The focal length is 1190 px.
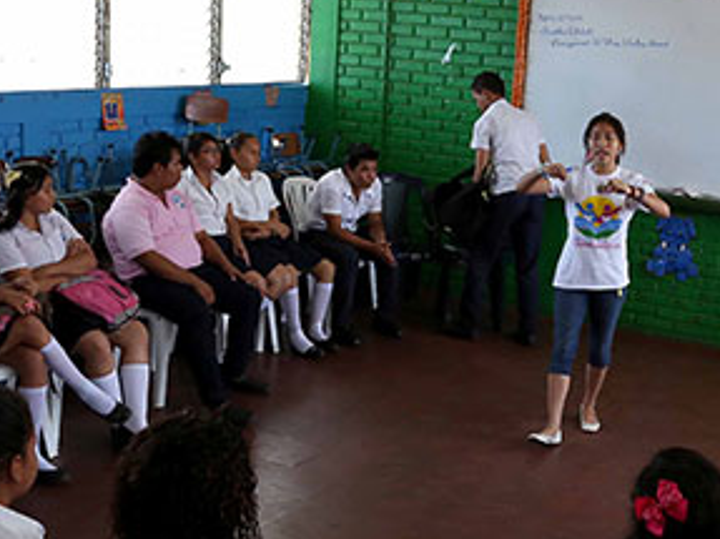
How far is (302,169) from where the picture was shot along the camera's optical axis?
329 inches

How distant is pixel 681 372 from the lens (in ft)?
22.6

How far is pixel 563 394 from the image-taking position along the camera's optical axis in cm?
539

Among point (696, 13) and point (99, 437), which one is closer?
point (99, 437)

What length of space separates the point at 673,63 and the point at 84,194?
366cm

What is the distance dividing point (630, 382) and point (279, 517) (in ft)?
9.15

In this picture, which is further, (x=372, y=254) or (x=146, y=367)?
(x=372, y=254)

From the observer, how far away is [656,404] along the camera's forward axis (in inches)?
244

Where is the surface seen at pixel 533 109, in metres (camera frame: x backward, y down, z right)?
(-8.04, -1.09, 1.18)

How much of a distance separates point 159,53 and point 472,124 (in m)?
2.16

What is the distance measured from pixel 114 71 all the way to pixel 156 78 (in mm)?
393

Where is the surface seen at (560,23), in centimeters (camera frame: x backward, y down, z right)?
(-784, -163, 134)

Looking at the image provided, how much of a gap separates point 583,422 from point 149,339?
2.08m

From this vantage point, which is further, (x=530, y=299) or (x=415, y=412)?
(x=530, y=299)

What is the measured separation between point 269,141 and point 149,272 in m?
3.17

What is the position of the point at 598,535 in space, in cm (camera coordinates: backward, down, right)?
(-446, 102, 91)

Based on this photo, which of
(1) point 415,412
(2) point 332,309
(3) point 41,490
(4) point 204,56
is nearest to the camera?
(3) point 41,490

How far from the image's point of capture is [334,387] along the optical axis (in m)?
6.22

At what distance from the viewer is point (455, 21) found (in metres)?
8.35

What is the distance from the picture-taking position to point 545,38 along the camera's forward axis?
792 centimetres

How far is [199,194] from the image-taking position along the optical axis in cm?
647

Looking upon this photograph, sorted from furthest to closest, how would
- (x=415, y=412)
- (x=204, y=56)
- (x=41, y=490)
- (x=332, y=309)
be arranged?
(x=204, y=56), (x=332, y=309), (x=415, y=412), (x=41, y=490)

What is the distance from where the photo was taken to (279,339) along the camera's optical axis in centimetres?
694
